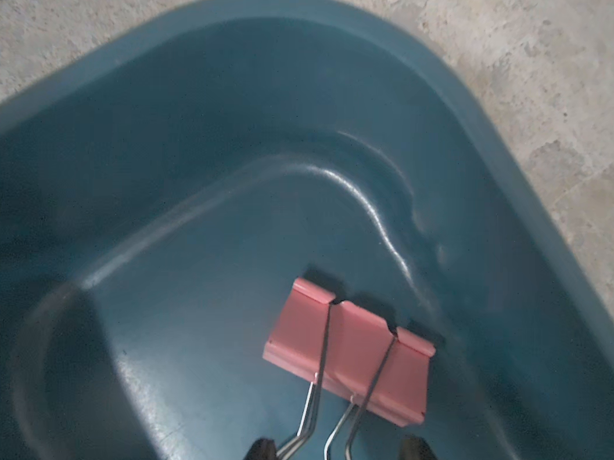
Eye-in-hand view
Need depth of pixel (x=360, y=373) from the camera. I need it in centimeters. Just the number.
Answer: 12.4
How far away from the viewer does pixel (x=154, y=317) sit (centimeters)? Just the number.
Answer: 13.7
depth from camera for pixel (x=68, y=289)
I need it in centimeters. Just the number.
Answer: 13.9
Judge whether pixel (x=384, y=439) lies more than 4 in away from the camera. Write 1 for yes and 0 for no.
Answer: 1
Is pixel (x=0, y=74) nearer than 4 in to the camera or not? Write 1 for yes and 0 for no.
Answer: 0
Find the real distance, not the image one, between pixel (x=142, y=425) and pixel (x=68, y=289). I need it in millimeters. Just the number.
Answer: 49
